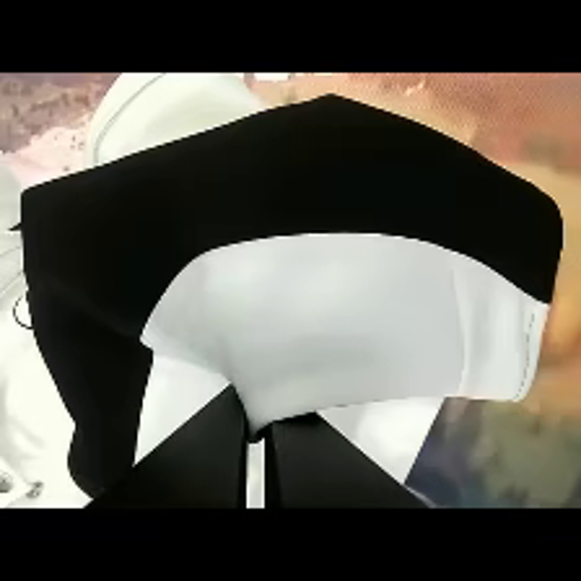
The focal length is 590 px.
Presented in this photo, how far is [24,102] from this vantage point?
35.4 cm

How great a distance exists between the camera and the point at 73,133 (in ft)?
1.138

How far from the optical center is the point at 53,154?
353 mm

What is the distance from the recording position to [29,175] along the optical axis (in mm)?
358

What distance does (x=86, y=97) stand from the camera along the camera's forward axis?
0.341 metres

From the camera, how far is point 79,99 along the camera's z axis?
343 millimetres

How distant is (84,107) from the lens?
342 mm

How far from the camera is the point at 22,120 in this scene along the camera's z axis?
356mm
